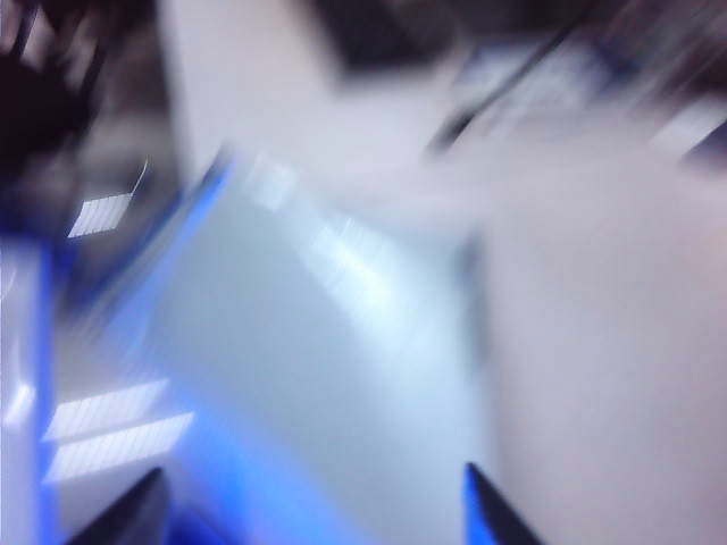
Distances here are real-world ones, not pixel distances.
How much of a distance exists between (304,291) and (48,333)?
0.200m

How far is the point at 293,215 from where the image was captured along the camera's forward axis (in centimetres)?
48.0

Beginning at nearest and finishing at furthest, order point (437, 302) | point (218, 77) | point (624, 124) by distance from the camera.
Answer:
point (437, 302)
point (624, 124)
point (218, 77)

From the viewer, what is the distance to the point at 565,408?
0.350 meters

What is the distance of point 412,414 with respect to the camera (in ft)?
1.146

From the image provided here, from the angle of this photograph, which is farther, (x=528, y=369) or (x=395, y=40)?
(x=395, y=40)

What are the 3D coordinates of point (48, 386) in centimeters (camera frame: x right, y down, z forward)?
(-23.2, 8.3, 37.4)

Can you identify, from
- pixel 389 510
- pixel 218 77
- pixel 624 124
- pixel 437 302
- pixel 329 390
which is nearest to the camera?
pixel 389 510

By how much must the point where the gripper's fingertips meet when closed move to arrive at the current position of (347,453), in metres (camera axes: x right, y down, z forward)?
(-0.006, 0.081, 0.238)

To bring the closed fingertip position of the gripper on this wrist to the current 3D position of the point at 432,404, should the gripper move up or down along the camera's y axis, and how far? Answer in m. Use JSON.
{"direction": "down", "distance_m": 0.055}

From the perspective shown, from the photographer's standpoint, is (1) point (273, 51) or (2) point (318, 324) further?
(1) point (273, 51)

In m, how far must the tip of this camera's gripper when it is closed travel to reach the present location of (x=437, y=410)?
0.267

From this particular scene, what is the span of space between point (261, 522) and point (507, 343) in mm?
206

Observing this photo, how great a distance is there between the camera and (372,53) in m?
0.627

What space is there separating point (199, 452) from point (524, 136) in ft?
1.428

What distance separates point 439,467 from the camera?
327 millimetres

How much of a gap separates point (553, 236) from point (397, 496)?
0.262 m

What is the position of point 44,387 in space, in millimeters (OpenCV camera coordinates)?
(-234, 84, 373)

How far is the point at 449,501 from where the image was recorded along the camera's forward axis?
313 mm

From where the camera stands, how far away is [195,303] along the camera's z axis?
416mm

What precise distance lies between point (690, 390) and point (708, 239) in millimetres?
161

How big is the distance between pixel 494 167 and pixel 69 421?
424 millimetres

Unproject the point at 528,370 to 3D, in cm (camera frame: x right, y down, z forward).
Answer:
(11.3, 7.1, 36.9)

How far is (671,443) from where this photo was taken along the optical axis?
0.333 meters

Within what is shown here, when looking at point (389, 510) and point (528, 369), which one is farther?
point (528, 369)

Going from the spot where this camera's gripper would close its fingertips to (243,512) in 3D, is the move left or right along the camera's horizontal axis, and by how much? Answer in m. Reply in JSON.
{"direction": "left", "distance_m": 0.067}

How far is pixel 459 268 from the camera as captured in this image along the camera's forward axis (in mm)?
433
